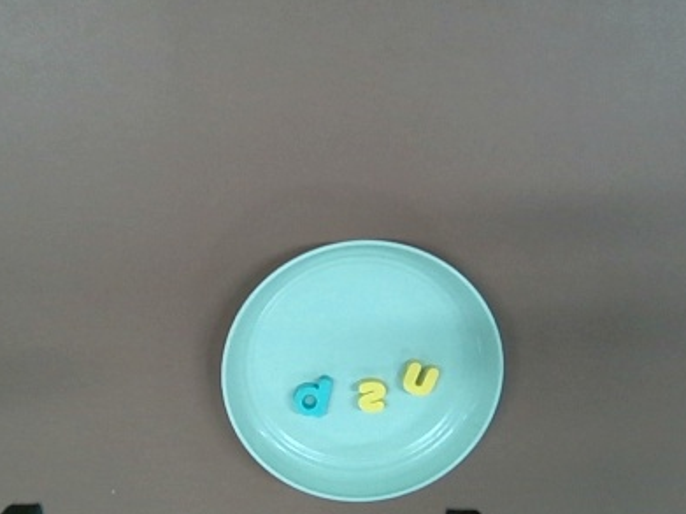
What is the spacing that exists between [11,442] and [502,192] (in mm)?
406

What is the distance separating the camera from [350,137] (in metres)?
0.462

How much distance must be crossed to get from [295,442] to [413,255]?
166 millimetres

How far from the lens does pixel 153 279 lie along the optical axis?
47.3 cm

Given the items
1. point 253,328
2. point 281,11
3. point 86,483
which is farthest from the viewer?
point 86,483

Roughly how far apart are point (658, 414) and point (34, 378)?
47.1cm

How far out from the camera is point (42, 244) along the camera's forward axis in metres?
0.460

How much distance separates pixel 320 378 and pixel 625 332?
227 mm

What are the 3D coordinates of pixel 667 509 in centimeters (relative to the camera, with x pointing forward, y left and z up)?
(55.0, -25.8, -20.1)

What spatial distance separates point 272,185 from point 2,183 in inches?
7.27

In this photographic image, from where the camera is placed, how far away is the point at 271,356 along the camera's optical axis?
48.6cm

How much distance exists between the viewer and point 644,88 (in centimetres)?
47.2

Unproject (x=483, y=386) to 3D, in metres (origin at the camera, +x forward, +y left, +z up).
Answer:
(0.492, -0.100, -0.093)

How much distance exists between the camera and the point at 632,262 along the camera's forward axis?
499 mm

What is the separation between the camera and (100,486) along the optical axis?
50.7 cm

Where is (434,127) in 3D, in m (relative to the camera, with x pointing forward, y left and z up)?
(0.465, -0.061, 0.087)

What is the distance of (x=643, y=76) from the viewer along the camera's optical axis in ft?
1.540

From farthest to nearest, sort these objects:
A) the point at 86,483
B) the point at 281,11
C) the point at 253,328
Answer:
the point at 86,483
the point at 253,328
the point at 281,11

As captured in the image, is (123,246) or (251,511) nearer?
(123,246)

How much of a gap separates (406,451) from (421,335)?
0.298 ft

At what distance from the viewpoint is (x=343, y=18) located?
0.444 meters

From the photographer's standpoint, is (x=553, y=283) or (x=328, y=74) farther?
(x=553, y=283)

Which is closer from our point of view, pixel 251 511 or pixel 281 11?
pixel 281 11
